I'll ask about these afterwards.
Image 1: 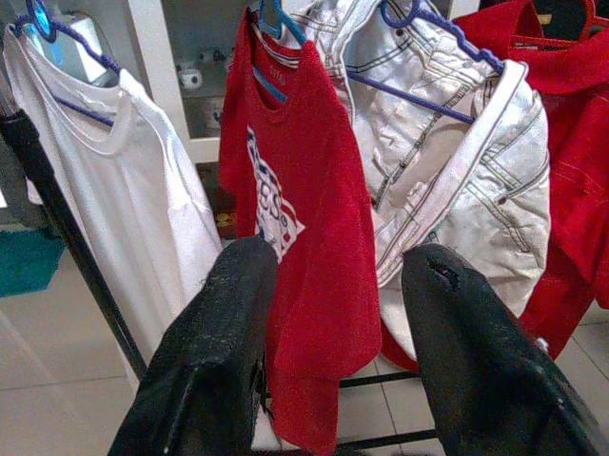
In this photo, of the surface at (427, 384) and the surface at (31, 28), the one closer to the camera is the surface at (427, 384).
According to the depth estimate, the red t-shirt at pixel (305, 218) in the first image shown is 35.5 centimeters from the camera.
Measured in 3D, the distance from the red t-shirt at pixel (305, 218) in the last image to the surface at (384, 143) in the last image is 15.8 centimeters.
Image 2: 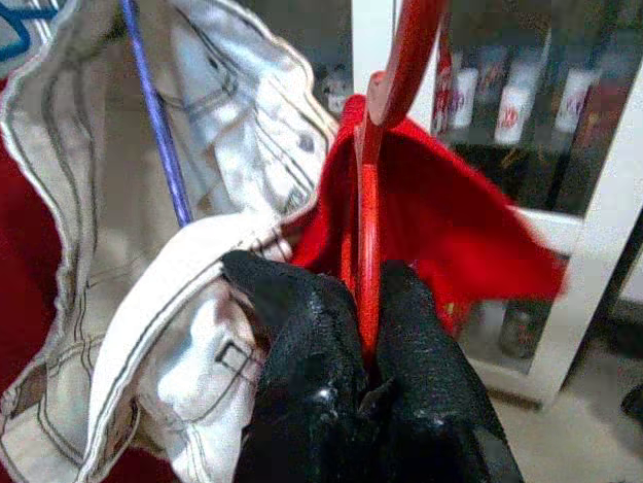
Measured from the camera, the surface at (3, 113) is 19.3 centimeters away.
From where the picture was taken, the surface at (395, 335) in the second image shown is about 6.9 centimeters away.
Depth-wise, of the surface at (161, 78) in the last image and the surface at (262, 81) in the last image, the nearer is the surface at (262, 81) in the last image.
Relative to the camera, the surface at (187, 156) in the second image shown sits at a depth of 25.3 centimeters.
